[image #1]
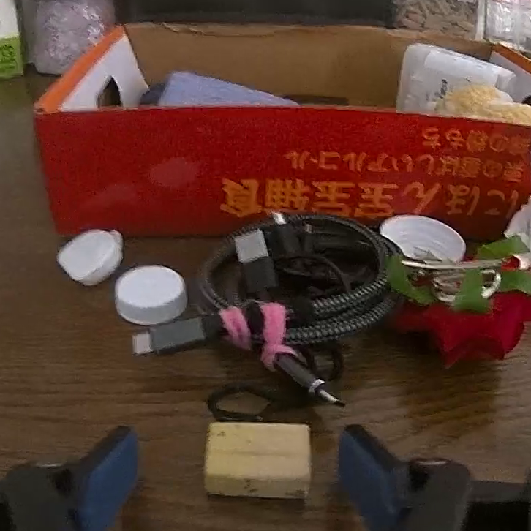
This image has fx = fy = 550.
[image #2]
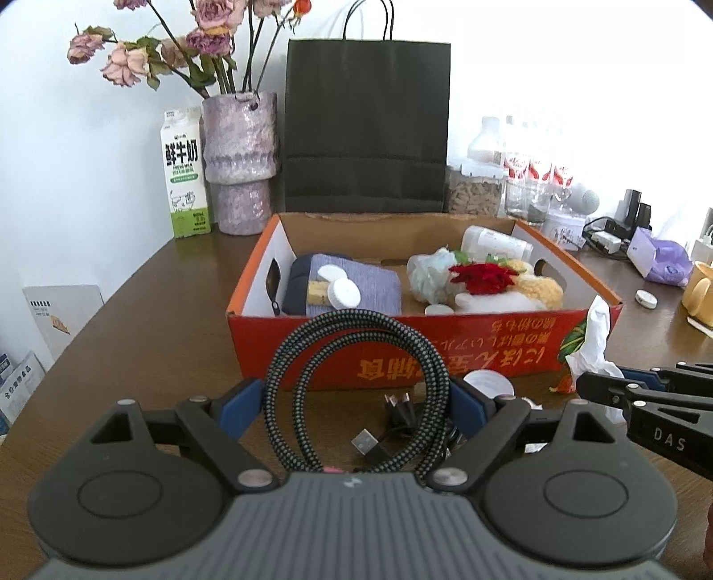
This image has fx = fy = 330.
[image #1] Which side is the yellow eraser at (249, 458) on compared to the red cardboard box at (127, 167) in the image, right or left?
Right
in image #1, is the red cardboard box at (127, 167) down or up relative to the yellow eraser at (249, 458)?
Up
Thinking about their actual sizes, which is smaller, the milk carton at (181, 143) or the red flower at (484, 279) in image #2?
The red flower
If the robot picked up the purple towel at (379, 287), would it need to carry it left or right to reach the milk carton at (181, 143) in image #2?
Left
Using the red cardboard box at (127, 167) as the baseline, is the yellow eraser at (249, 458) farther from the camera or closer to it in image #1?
Closer
